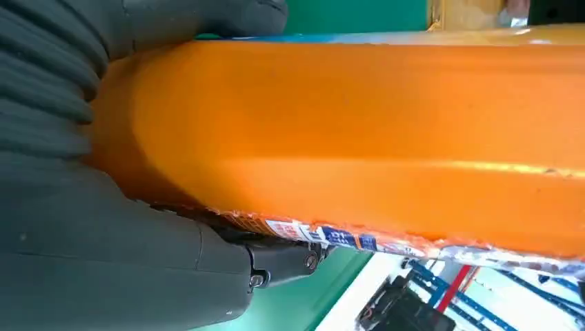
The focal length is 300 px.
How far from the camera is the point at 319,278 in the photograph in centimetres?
56.6

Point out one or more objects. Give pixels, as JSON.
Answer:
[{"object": "bottle", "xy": [359, 132]}]

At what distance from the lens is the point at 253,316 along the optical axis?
0.45 meters
